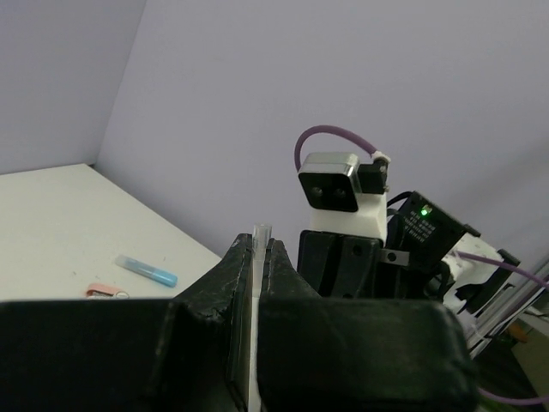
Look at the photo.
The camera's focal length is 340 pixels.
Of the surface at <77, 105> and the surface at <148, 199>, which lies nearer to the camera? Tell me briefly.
Should be the surface at <77, 105>.
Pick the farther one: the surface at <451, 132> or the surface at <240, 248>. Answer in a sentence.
The surface at <451, 132> is more distant.
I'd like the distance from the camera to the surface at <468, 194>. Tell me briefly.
Somewhere near 25.8 inches.
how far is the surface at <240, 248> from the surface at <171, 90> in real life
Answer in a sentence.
I get 29.9 inches.
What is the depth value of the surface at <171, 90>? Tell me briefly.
Maybe 31.1 inches.
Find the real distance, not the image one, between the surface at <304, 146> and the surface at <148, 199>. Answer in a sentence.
I'd say 17.4 inches.
